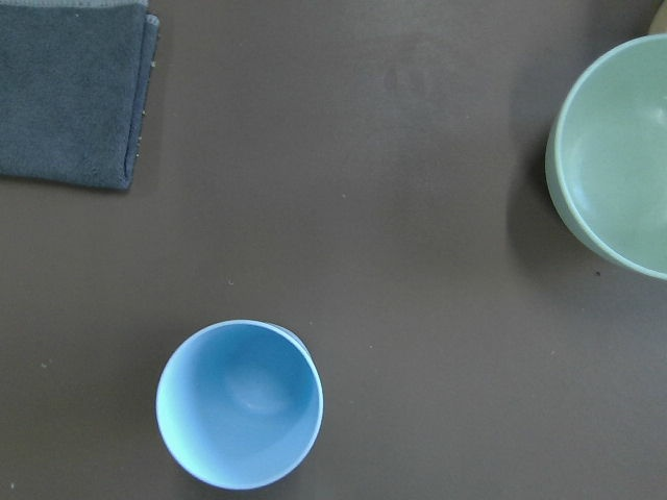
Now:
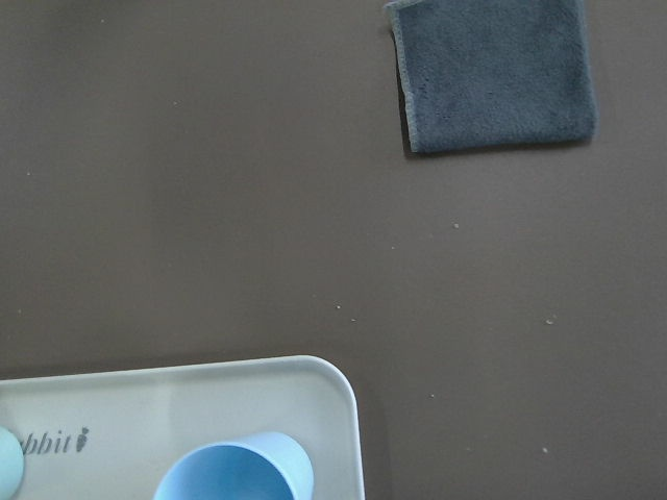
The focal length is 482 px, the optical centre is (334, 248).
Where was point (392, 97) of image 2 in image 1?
out of view
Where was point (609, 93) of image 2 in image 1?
[157, 143]
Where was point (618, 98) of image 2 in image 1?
[164, 151]
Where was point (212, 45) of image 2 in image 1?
out of view
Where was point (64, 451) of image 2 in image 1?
out of view
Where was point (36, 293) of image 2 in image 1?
out of view
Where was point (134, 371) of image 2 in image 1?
out of view
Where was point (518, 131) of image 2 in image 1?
[44, 169]
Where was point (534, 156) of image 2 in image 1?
[69, 195]
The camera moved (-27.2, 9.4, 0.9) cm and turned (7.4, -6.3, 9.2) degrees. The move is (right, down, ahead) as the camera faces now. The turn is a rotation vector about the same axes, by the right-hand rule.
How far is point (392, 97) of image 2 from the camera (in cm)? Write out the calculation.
Same point in image 1: out of view, so can't triangulate
Depth by eye ≈ 34.5 cm
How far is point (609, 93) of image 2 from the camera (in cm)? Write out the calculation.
Same point in image 1: (157, 143)
Lens distortion: small
Without the rotation = (157, 143) rotated by (-7.4, 6.3, -9.2) degrees = (208, 233)
Disparity in x = 208 − 609 = -401 px
Pixels from centre = 208 − 334 = -126 px
Depth = (focal length × move right − pixels from centre × move ahead) ÷ disparity = (482 × (-27.2) − (-126) × 0.9) ÷ (-401) = (-13110.4 − (-113.4)) ÷ (-401) = -12997 ÷ (-401) = 32.4 cm
